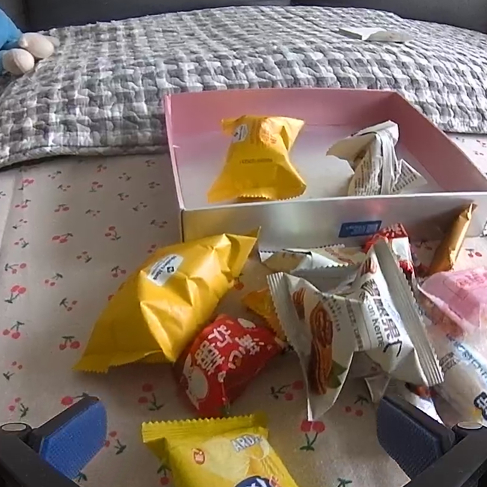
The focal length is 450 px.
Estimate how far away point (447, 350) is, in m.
0.220
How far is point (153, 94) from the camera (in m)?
0.438
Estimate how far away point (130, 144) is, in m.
0.423
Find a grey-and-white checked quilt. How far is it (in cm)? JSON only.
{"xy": [92, 98], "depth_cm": 43.0}
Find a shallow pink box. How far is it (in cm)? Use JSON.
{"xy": [320, 217], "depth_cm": 29.5}
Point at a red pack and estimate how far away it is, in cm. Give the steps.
Location: (229, 350)
Endpoints: (189, 399), (256, 324)
Apparent size = √((256 - 189)² + (399 - 324)²) = 101 px
Actual size ≈ 5.4 cm
Distance = focal length × actual size / apparent size = 450 × 5.4 / 101 = 24.1 cm
